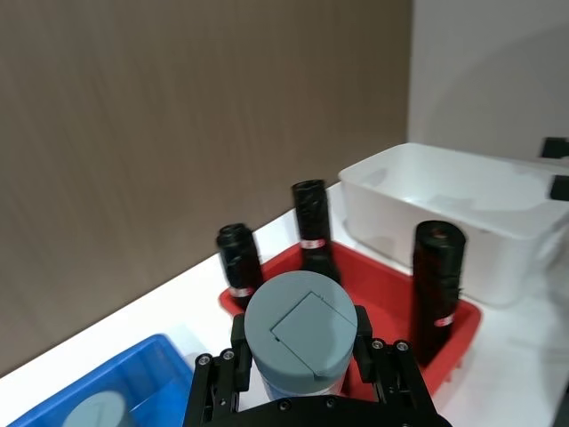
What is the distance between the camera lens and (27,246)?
41.9 cm

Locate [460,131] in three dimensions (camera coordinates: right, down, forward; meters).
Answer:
(0.431, -0.191, 0.858)

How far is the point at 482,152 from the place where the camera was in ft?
2.767

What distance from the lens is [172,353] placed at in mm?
350

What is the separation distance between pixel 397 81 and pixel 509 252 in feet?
1.983

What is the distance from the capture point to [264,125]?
2.042 ft

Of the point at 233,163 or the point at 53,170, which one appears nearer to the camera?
the point at 53,170

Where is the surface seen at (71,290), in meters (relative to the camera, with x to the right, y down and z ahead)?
(-0.290, 0.110, 0.469)

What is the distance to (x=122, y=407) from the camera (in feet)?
0.938

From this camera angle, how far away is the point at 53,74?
0.392 m

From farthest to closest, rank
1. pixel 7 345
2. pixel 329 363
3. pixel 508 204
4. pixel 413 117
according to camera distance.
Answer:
1. pixel 413 117
2. pixel 508 204
3. pixel 7 345
4. pixel 329 363

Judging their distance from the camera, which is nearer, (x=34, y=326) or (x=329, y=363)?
(x=329, y=363)

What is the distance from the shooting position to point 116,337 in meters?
0.471

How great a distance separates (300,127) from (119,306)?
0.442 m

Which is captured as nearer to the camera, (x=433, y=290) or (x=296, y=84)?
(x=433, y=290)

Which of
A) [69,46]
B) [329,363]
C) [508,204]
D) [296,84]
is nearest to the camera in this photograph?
[329,363]

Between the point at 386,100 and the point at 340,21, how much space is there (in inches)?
9.91

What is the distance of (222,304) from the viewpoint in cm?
40.4

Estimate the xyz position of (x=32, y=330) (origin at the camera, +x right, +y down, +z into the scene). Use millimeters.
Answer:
(-328, 158, 449)

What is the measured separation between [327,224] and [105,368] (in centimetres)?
28.7

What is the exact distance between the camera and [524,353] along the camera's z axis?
383mm

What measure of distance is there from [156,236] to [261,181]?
0.707ft

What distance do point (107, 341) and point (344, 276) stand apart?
13.12 inches
